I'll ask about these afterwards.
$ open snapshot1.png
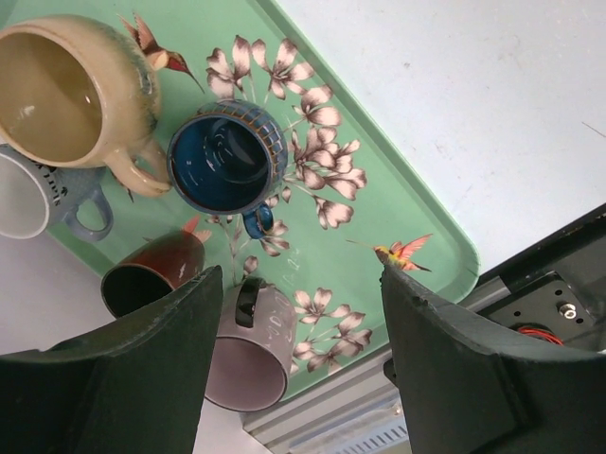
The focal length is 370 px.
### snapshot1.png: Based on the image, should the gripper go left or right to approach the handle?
left

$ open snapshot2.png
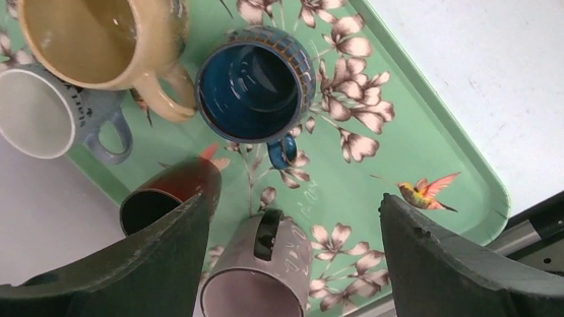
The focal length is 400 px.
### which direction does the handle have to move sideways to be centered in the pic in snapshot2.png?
right

